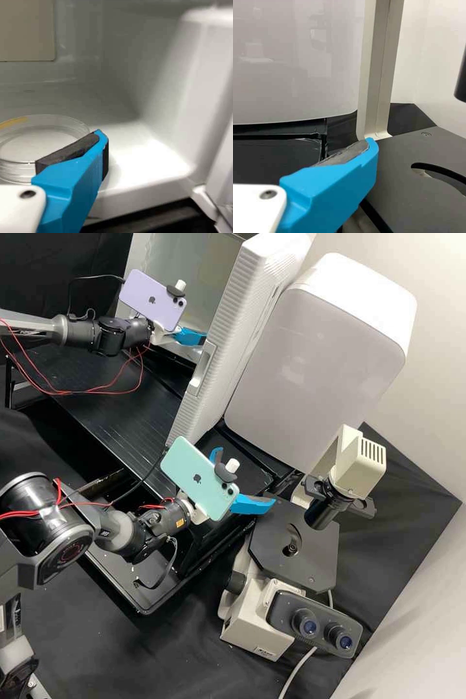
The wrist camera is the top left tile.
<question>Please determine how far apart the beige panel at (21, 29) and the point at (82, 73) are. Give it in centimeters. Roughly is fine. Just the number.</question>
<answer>13</answer>
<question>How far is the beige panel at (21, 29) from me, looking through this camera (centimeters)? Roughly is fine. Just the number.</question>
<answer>36</answer>
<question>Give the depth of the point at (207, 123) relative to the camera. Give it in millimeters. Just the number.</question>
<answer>214</answer>
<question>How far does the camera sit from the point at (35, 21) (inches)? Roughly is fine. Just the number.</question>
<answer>14</answer>
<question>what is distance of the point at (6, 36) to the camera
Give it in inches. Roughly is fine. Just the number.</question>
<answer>14</answer>
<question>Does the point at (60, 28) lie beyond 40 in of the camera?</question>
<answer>Nope.</answer>
